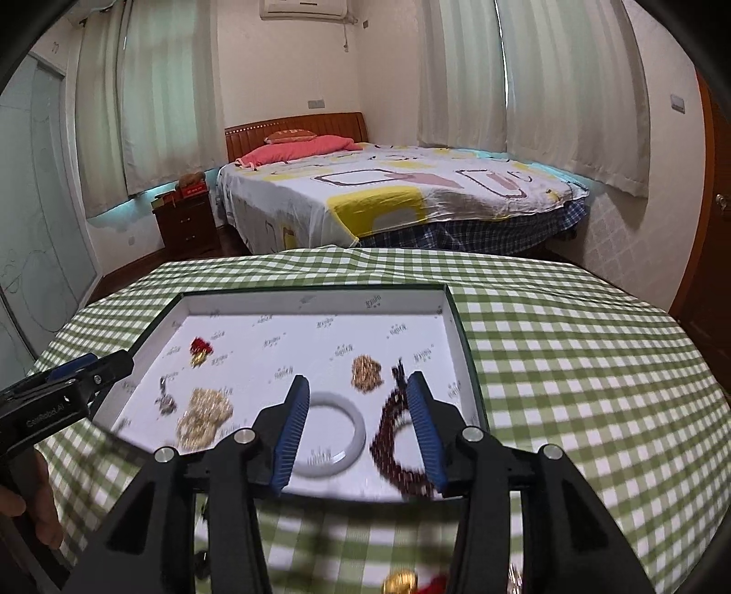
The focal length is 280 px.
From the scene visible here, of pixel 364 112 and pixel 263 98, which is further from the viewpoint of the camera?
pixel 364 112

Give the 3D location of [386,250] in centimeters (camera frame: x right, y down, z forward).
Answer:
(5.2, -11.1, 47.8)

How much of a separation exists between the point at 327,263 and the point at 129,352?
1.029 feet

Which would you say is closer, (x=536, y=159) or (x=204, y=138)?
(x=536, y=159)

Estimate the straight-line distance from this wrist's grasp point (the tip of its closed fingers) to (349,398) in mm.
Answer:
92

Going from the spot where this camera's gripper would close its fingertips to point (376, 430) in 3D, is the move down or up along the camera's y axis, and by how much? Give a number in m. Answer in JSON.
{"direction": "down", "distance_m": 0.047}

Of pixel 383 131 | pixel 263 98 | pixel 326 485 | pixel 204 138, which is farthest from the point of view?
pixel 383 131

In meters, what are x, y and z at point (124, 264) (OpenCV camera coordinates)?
(-2.080, -0.439, 1.842)

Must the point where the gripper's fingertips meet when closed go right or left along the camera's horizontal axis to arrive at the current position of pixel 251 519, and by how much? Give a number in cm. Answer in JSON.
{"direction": "left", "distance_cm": 2.4}

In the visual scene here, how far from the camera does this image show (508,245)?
821 millimetres

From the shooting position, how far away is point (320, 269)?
0.426 metres

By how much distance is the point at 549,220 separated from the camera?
0.893 metres

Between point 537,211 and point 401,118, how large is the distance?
5.770 ft

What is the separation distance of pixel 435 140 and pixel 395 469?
215.0cm

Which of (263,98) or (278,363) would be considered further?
(263,98)

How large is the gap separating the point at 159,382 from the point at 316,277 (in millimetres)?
232

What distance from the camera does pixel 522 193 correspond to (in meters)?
0.811

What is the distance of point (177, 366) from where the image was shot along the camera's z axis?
25.3 centimetres

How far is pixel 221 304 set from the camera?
0.317 meters

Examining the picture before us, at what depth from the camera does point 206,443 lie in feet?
0.588

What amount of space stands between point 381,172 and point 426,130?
4.670 feet

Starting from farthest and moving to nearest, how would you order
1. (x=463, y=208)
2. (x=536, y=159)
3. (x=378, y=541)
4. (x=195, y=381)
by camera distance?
1. (x=536, y=159)
2. (x=463, y=208)
3. (x=195, y=381)
4. (x=378, y=541)

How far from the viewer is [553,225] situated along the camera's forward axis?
0.939 meters

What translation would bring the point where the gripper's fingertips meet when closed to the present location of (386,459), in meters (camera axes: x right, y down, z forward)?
(0.018, 0.060, 0.037)

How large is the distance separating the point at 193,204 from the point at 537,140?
2289mm

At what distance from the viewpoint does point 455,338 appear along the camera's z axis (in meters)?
0.236

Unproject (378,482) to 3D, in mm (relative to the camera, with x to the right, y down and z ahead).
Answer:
(14, 108, 156)
